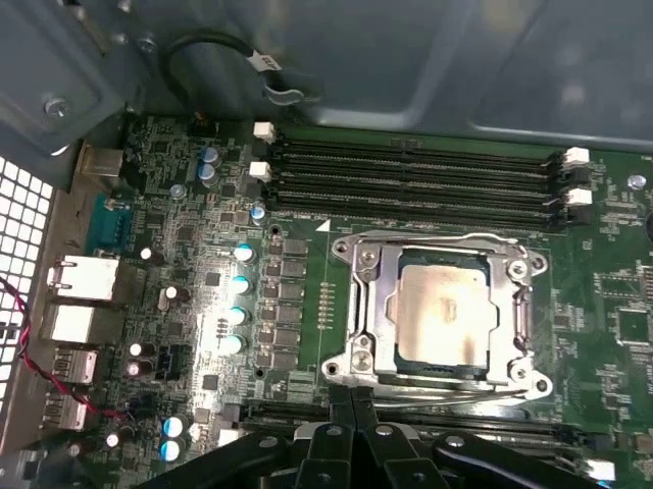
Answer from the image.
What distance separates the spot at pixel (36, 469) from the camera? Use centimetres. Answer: Roughly 14.9 centimetres.
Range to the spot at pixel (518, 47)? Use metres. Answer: Approximately 0.146 metres.
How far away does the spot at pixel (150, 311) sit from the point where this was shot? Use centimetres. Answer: The spot at pixel (150, 311) sits about 18.5 centimetres away.
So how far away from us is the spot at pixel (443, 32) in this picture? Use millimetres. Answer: The camera is 143 millimetres from the spot at pixel (443, 32).
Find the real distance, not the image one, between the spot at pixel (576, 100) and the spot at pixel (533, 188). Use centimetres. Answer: Around 4.3 centimetres.
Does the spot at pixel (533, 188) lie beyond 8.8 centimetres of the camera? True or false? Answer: true
